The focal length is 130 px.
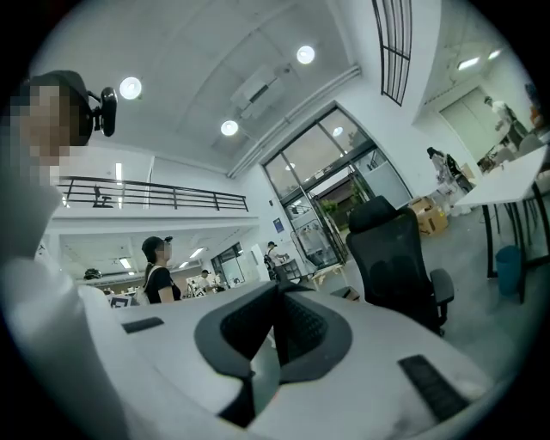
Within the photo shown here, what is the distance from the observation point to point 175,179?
3284mm

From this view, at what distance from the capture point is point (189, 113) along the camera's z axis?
10.158 ft

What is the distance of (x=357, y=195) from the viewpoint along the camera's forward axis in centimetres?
382.5

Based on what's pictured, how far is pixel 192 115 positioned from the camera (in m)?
3.200

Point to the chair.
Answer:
[395,257]

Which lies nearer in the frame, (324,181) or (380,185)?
(380,185)

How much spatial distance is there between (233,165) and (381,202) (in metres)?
5.919

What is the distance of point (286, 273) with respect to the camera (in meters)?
3.802

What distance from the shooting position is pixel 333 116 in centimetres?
352.2

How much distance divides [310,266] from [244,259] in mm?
2388

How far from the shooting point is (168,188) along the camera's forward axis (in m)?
2.924

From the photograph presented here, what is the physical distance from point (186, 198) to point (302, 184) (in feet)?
11.600

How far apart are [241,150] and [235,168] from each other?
99.8 cm

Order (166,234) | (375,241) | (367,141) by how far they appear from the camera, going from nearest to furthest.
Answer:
(375,241)
(166,234)
(367,141)

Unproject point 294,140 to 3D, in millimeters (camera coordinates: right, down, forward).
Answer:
(670, -2804, 4367)

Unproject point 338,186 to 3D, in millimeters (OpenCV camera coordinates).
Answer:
(2101, -1029, 4092)

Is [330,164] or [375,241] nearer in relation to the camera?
[375,241]

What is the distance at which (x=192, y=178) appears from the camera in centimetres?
377.4
